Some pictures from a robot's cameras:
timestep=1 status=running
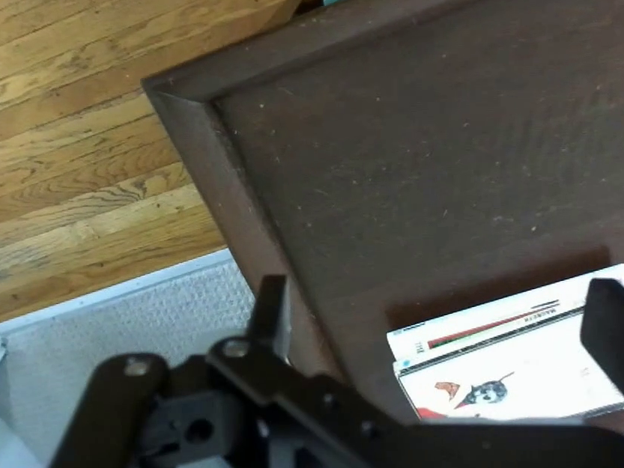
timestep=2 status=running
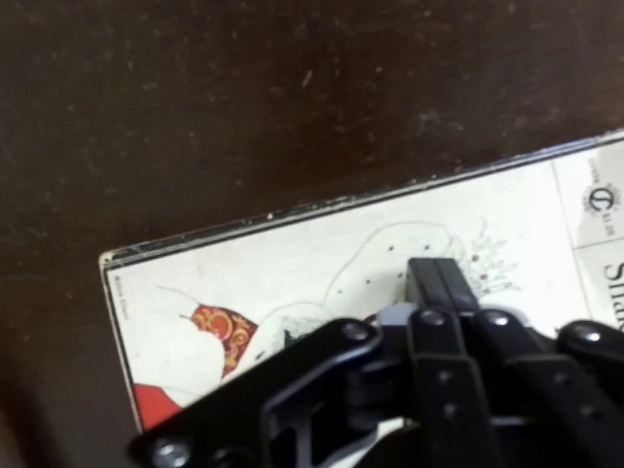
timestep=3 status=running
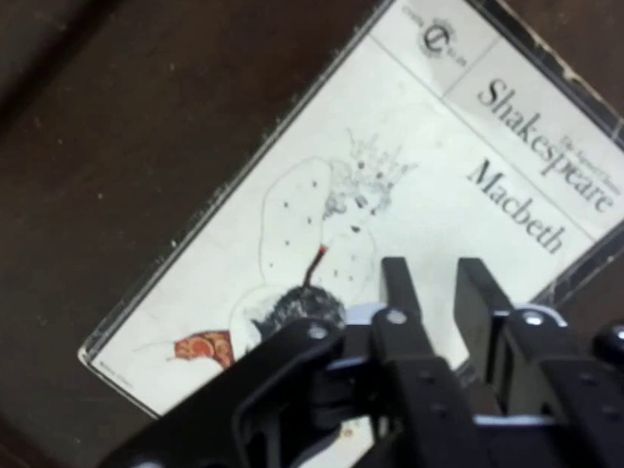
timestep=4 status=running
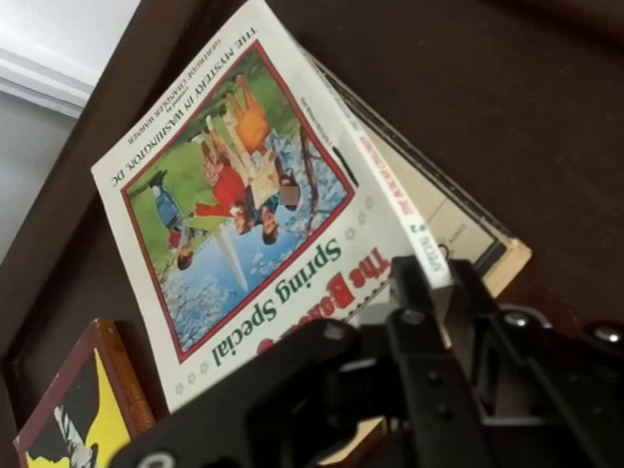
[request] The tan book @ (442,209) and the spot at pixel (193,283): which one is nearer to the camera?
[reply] tan book @ (442,209)
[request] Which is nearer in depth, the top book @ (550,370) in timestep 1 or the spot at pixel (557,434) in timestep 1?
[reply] spot at pixel (557,434) in timestep 1
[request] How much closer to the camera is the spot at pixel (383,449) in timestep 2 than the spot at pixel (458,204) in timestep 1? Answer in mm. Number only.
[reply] 326
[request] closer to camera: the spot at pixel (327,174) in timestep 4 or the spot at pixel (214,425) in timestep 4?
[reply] spot at pixel (214,425) in timestep 4
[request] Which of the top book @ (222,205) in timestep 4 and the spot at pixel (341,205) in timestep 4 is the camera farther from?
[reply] top book @ (222,205) in timestep 4
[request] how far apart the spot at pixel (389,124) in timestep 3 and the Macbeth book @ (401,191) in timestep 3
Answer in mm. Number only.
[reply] 21
